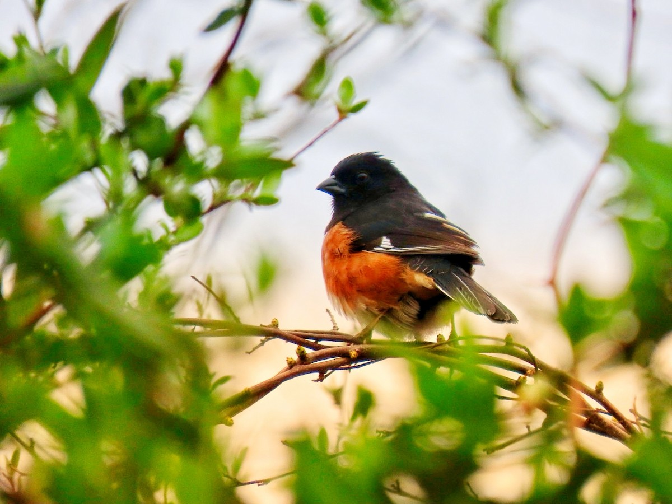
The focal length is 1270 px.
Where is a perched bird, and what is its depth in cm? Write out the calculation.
Location: (397, 253)
Endpoints: (330, 177), (510, 322)
Span in the image = sqrt((510 - 330)^2 + (322 - 177)^2) = 231 px
Real span: about 15.5 cm
Distance = focal length * real span / span in the image = 1270 * 15.5 / 231 = 85.2 cm
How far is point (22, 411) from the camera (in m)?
0.409
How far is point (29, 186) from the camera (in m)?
0.423
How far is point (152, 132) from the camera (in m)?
0.485
